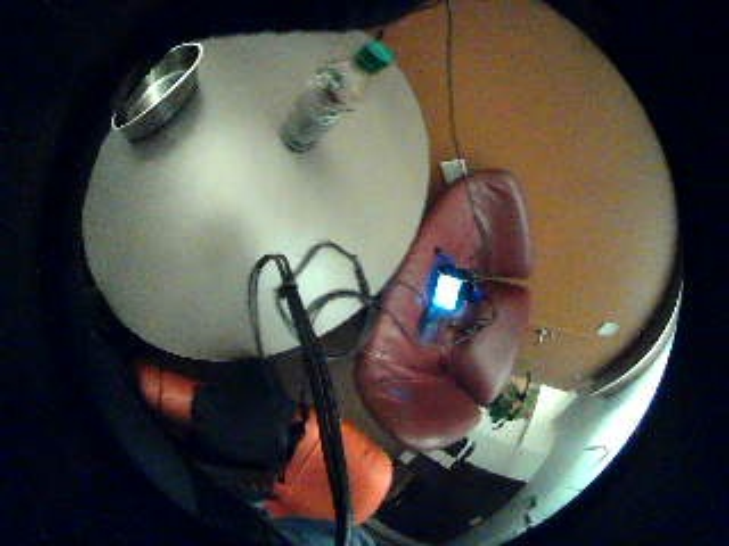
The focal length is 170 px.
What's farther from the viewpoint: the surface at column 443, row 237 or the surface at column 351, row 283? Tell me briefly. The surface at column 443, row 237 is more distant.
Could you estimate how far the surface at column 418, row 242 is from the camera? Round it. Tell me briefly. Looks like 17 in.
Given the surface at column 258, row 319 and the surface at column 404, row 321, return the one farther from the camera. Tell me briefly. The surface at column 404, row 321 is further.
Relative to the camera, is the surface at column 436, row 292 nearer than the surface at column 233, row 158? True or false? False
How distant is the surface at column 436, row 292 from the surface at column 351, row 283? Round it. Tell me briefly. 10 in or so.
